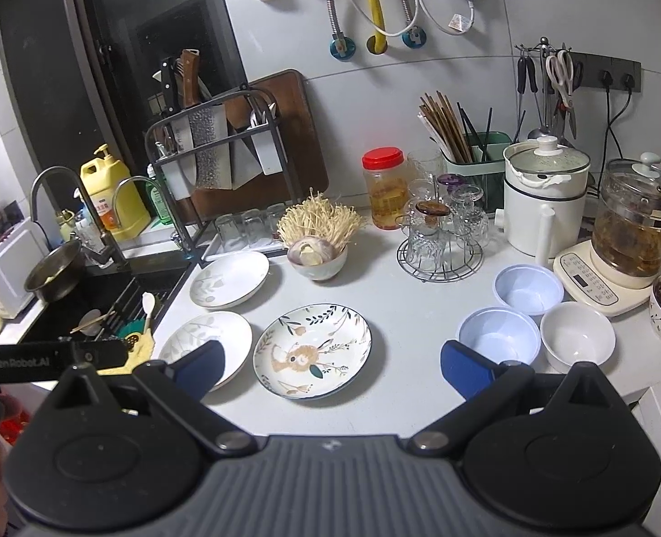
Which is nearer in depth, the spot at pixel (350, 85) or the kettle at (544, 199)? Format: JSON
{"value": "kettle at (544, 199)"}

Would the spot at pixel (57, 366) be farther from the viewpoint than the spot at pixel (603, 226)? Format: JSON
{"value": false}

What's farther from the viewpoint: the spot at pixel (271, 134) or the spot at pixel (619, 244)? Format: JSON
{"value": "spot at pixel (271, 134)"}

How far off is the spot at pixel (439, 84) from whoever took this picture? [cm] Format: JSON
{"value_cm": 63.6}

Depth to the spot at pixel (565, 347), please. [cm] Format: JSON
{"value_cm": 39.6}

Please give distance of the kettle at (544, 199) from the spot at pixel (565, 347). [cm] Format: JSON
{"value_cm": 24.9}

